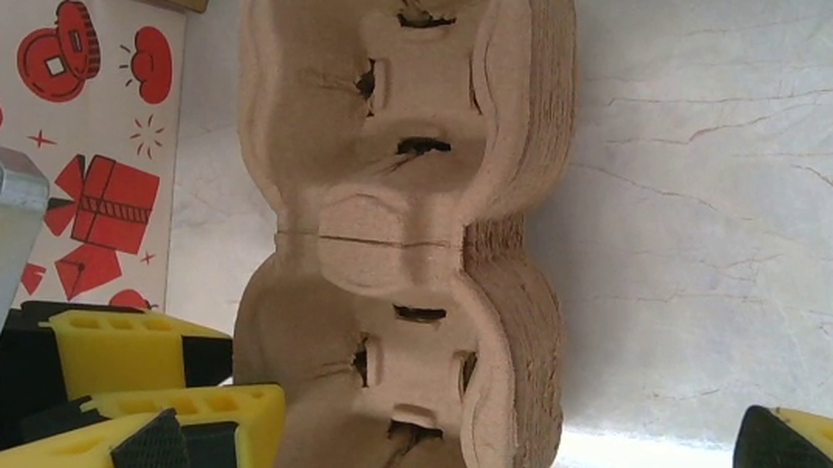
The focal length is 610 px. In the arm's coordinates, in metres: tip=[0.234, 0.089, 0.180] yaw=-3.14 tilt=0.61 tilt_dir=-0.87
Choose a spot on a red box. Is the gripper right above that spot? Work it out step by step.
Red box: at (54, 72)
Going straight down, the gripper lands at: (629, 294)
Error right in the image ≈ -0.257 m
Error up in the image ≈ 0.104 m
Image right, in the arm's axes = (cos(yaw), sin(yaw)) = (cos(-3.14), sin(-3.14)) = (-1.000, -0.002)
Image up, in the arm's axes = (-sin(yaw), cos(yaw)) = (0.002, -1.000)
Move = error right × image right + error up × image up = -0.257 × (-1.000, -0.002) + 0.104 × (0.002, -1.000) = (0.257, -0.103) m
Target = tip + move = (0.234, 0.089) + (0.257, -0.103) = (0.491, -0.014) m
Distance to move = √(0.257² + (-0.103)²) = 0.277 m
Lined up (within 0.02 m)? 0.277 ≥ 0.02, so no
